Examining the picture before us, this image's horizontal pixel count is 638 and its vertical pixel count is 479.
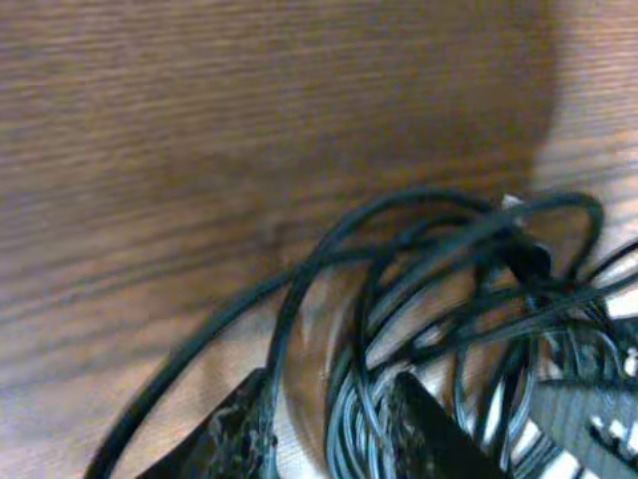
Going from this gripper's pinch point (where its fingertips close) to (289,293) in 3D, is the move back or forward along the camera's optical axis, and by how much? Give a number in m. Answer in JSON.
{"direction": "forward", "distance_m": 0.021}

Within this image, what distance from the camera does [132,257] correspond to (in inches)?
3.95

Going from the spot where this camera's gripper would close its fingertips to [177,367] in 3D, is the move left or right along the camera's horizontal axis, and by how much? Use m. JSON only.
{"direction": "left", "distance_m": 0.039}

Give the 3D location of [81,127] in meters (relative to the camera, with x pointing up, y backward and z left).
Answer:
(0.024, -0.093, 0.050)

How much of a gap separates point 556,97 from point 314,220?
0.323 ft

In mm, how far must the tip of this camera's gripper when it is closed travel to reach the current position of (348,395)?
33

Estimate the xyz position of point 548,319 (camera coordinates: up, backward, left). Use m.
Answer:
(-0.028, -0.143, -0.078)

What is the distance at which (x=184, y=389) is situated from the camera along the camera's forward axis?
10.9cm

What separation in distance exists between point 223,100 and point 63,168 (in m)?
0.037

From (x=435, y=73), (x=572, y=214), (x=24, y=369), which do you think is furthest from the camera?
(x=572, y=214)

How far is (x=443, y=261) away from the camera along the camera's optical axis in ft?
0.437

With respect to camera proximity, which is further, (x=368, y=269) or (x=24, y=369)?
(x=368, y=269)

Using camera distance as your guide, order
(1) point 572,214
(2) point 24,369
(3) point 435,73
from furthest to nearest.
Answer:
(1) point 572,214
(3) point 435,73
(2) point 24,369

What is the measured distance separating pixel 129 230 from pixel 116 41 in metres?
0.040

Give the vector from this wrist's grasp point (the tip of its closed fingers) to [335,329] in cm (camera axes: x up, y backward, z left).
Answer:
(0.8, -2.9, -0.1)

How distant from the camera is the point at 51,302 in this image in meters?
0.095

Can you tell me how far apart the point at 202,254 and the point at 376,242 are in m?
0.048

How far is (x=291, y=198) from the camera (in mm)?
113

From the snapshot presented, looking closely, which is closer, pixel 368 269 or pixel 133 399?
pixel 133 399

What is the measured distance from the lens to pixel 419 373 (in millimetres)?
139

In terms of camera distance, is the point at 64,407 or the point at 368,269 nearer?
the point at 64,407

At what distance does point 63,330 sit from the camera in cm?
9.7

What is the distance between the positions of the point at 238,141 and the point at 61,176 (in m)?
0.038

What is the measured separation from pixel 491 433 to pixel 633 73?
146 millimetres

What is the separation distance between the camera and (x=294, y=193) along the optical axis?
0.370 feet

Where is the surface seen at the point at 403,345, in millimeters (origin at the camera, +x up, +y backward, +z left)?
(-33, -134, -26)

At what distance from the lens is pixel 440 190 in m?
0.130
